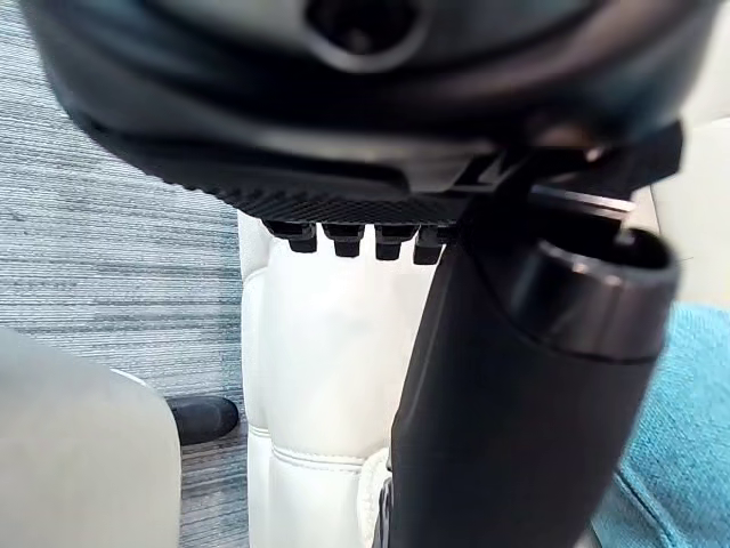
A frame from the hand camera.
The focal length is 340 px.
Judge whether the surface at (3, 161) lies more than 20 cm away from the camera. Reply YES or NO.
YES
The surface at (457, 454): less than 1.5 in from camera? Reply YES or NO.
NO
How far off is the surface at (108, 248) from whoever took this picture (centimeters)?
50.6 cm
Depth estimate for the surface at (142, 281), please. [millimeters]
517 mm
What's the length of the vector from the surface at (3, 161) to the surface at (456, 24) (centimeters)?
70.6 cm
